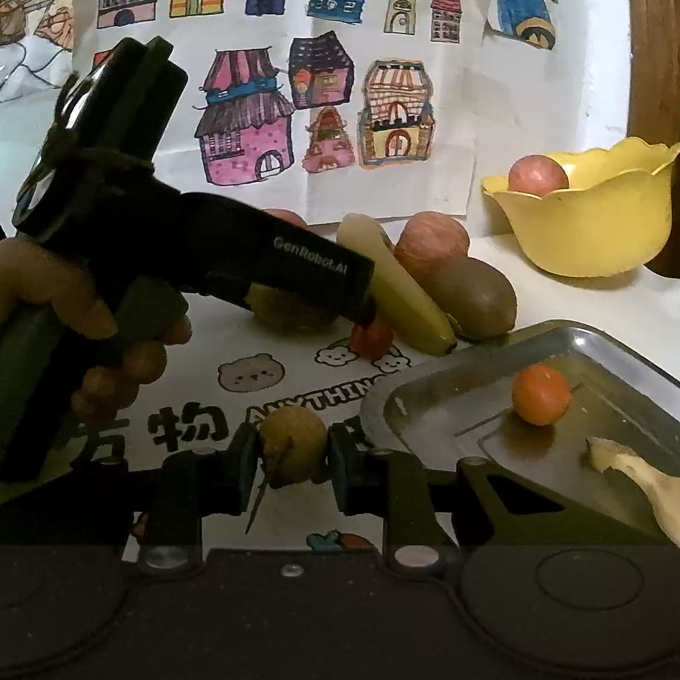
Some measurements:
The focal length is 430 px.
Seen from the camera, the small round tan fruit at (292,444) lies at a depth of 11.8 centimeters.
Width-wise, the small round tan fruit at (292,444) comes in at 1.9 centimeters.
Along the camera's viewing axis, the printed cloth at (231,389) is 23.3 centimeters out.
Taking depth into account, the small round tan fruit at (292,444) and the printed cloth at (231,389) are 12.0 centimeters apart.
